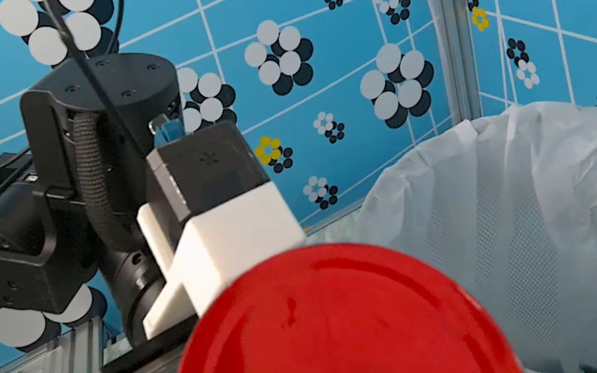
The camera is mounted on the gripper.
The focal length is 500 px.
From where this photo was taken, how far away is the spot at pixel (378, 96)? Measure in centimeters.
About 82.4 centimeters.
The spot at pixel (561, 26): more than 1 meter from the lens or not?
Nope
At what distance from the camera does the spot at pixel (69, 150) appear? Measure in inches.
Approximately 8.9 inches.
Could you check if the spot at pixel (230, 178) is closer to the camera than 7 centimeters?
Nope
